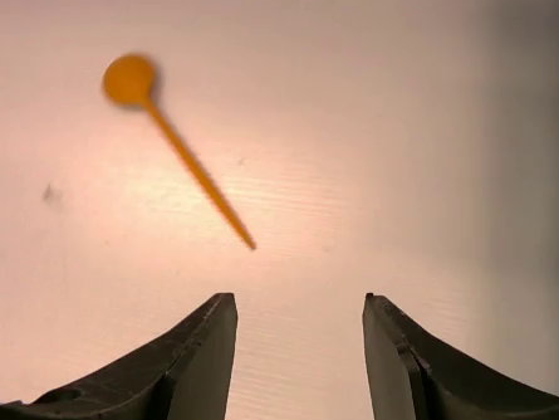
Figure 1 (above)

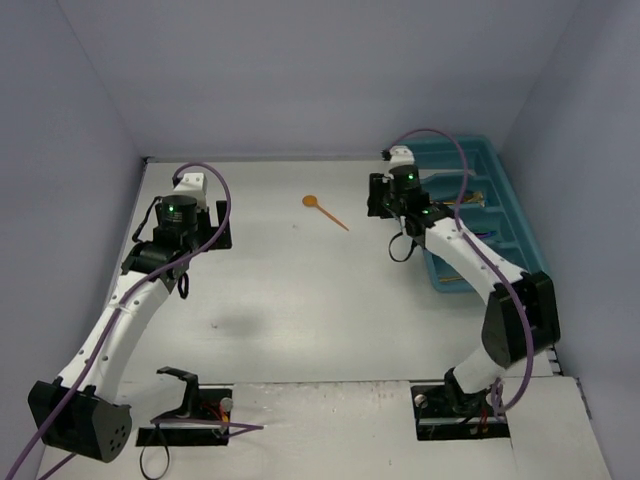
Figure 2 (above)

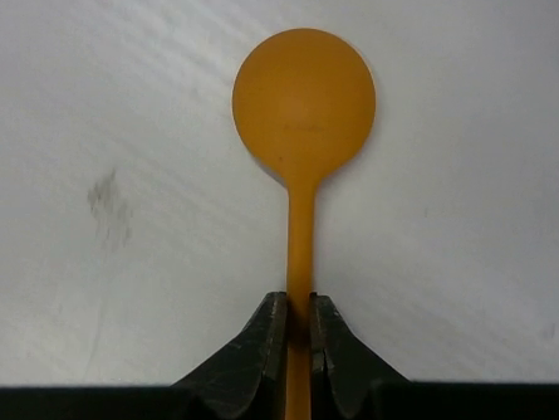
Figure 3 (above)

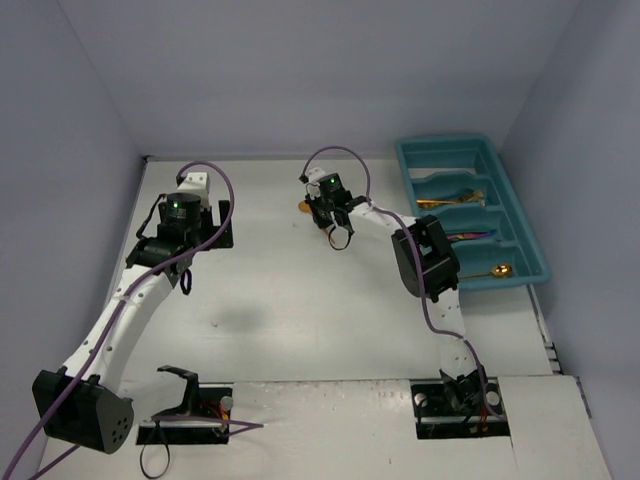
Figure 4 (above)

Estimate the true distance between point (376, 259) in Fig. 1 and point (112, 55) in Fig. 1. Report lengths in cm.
24.5 centimeters.

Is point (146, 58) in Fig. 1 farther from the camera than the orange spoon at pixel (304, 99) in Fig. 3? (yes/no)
Yes.

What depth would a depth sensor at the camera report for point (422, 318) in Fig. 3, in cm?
14.8 centimeters.

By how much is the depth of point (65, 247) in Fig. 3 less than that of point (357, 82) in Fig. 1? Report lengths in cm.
19.0 centimeters.

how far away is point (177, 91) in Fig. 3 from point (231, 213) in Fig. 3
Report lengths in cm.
4.0 centimeters.

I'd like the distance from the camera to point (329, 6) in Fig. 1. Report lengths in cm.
35.8 centimeters.

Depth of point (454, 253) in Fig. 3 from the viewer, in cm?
14.7 centimeters.

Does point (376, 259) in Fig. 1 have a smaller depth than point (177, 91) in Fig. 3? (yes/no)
No.

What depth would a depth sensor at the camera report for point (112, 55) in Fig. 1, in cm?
37.8 centimeters.

